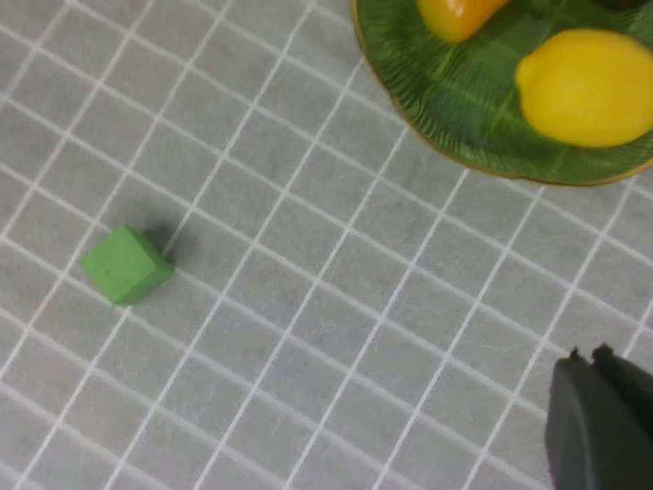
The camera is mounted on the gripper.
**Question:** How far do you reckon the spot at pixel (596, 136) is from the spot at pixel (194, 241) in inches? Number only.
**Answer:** 10.3

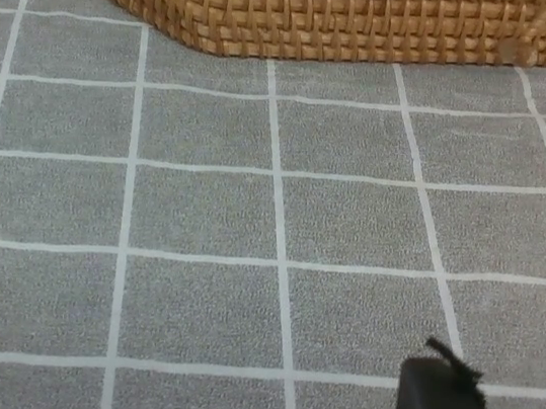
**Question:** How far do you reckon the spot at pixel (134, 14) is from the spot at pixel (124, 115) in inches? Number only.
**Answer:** 2.3

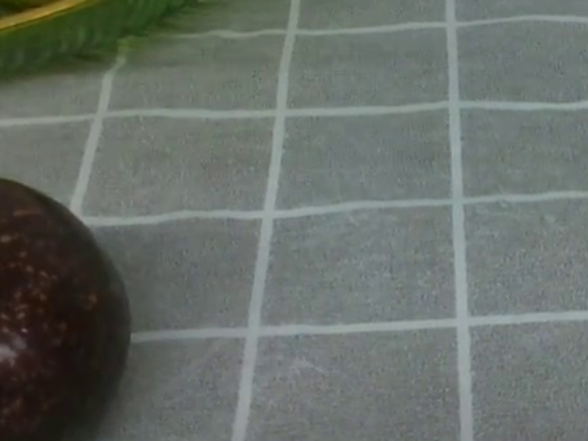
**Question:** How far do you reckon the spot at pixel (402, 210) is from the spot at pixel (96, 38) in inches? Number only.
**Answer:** 4.3

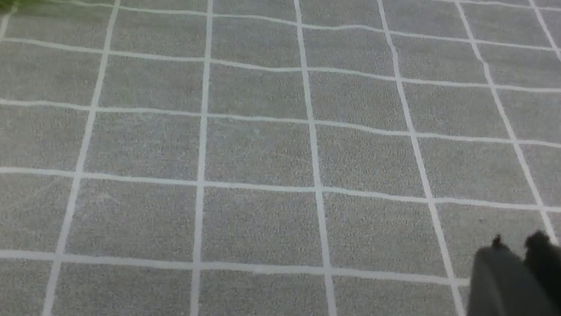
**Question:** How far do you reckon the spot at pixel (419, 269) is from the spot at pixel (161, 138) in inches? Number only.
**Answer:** 4.8

